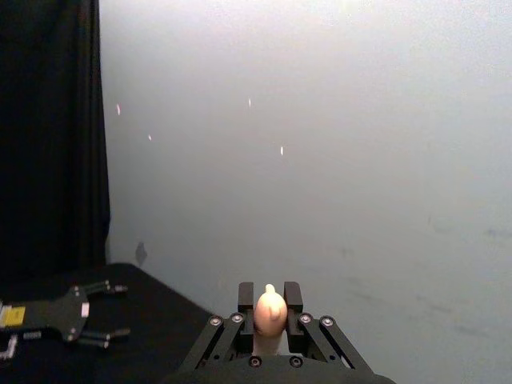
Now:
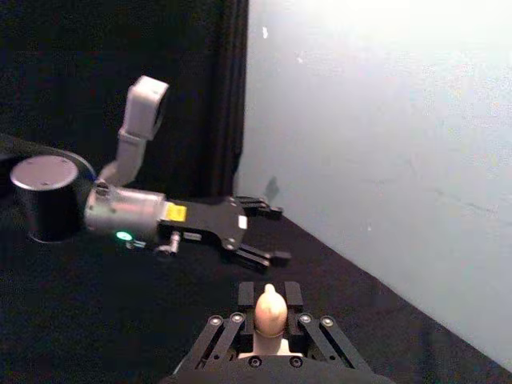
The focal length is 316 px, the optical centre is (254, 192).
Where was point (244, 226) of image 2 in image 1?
[86, 314]
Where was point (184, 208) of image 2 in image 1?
[23, 309]
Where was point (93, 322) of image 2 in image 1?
out of view
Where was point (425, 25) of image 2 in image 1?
[232, 123]
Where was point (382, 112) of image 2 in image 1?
[215, 186]
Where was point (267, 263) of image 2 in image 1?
[107, 344]
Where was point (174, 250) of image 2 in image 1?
[11, 355]
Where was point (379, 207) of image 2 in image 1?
[224, 264]
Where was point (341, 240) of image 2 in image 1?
[201, 295]
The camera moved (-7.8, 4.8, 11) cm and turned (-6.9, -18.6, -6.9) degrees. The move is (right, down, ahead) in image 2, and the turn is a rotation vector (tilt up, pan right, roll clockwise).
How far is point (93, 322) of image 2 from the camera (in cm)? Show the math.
Match in image 1: out of view, so can't triangulate
Estimated depth ≈ 36.7 cm
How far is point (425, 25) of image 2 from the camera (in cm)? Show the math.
Match in image 1: (232, 123)
Lens distortion: small
With the camera's turn undone = (232, 123) rotated by (6.9, 18.6, 6.9) degrees = (349, 82)
Disparity in x = 349 - 425 = -76 px
Pixels from centre = 349 - 254 = 95 px
Depth = (focal length * move right - pixels from centre * move ahead) / disparity = (316 * (-7.8) - 95 * 11) / (-76) = (-2464.8 - 1045) / (-76) = -3509.8 / (-76) = 46.2 cm
